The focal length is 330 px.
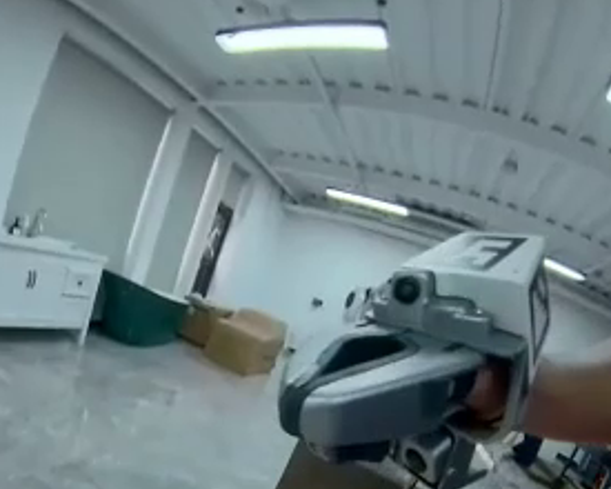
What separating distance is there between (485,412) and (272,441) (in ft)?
7.473

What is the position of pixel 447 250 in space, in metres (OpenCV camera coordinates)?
(0.103, 0.001, 0.256)

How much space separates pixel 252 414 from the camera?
239.6 cm

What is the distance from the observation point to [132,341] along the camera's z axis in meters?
2.849

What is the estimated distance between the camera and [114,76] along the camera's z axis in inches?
114.95

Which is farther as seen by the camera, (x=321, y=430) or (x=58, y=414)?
(x=58, y=414)

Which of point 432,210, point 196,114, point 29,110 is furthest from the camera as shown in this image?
point 432,210

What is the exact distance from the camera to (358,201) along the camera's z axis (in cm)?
513.9

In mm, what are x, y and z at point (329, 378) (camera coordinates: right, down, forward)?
(13, 58, 144)

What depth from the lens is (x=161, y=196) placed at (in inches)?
144.50

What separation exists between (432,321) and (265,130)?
471.1cm

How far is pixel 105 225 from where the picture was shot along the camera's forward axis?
10.209 ft

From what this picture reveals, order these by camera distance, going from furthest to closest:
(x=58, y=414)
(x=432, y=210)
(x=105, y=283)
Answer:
1. (x=432, y=210)
2. (x=105, y=283)
3. (x=58, y=414)

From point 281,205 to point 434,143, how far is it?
2813 mm

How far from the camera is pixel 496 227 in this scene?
15.674 ft

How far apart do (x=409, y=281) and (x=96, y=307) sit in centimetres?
339.6

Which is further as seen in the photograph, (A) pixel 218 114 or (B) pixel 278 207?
(B) pixel 278 207

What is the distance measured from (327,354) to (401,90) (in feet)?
10.894

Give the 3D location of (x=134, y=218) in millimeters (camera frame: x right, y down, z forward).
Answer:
(-1851, -368, 3502)

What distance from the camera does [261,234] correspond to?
18.385ft

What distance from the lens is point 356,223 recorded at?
5.561m

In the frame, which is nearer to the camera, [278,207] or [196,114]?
[196,114]

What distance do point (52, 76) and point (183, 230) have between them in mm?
2465
